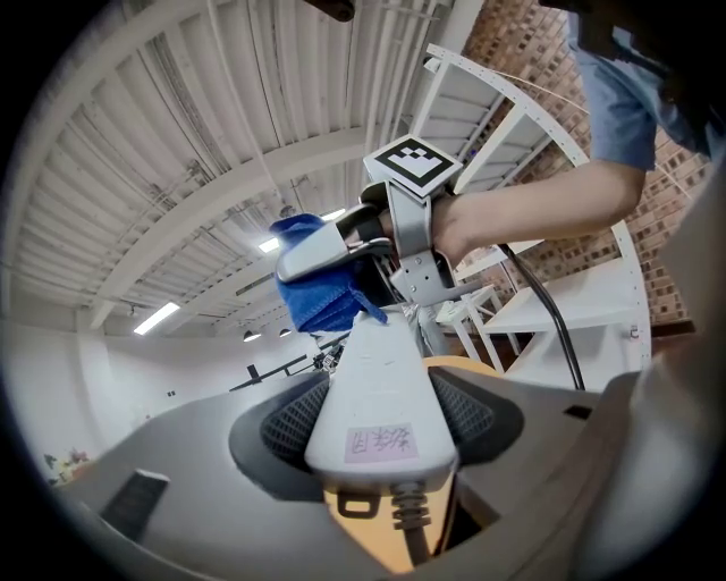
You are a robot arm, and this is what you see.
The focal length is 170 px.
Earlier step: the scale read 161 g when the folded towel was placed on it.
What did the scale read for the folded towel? The scale read 161 g.
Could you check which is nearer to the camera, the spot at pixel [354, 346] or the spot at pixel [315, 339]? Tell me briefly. The spot at pixel [354, 346], I think.
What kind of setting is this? A large indoor room
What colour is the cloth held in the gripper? The cloth is blue.
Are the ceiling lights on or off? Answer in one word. On
